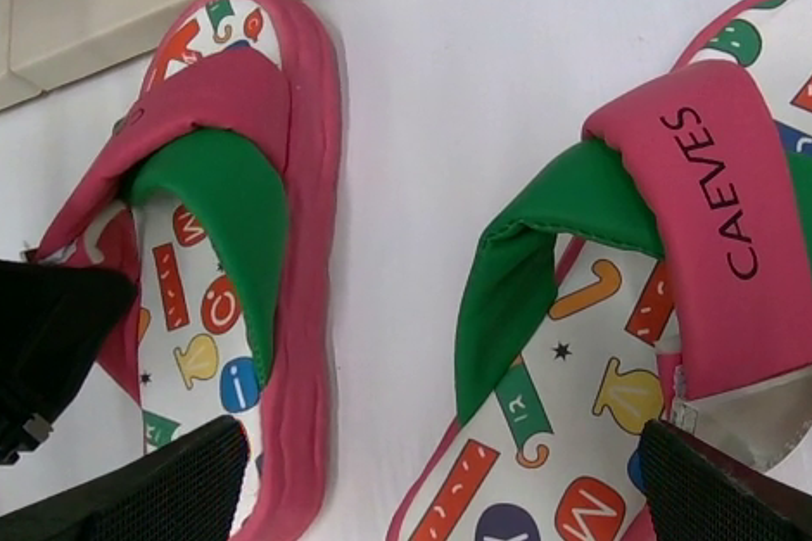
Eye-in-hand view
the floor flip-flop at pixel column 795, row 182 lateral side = Right.
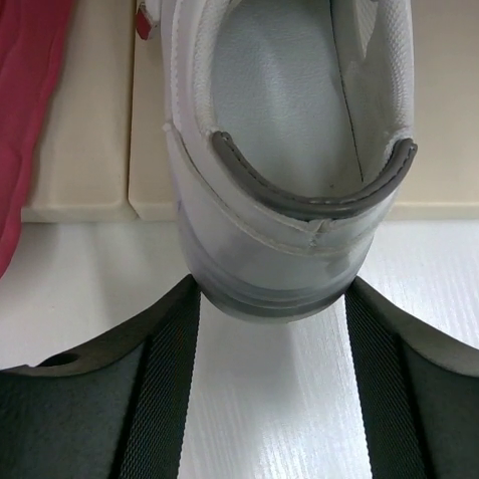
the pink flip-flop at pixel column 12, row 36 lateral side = Left.
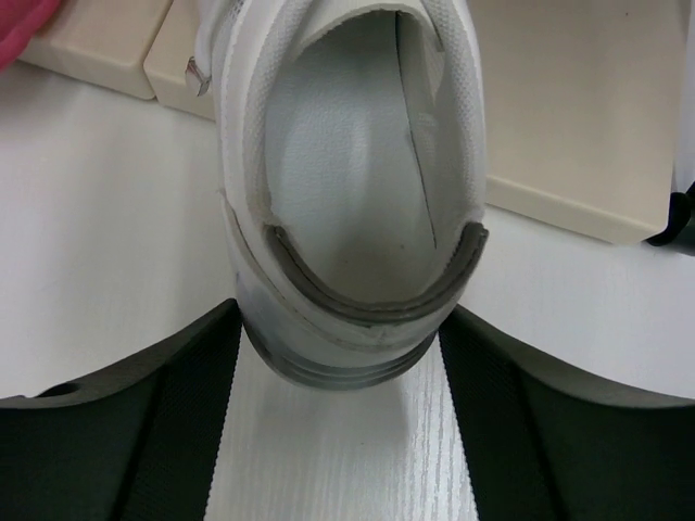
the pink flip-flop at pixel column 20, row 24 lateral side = Left.
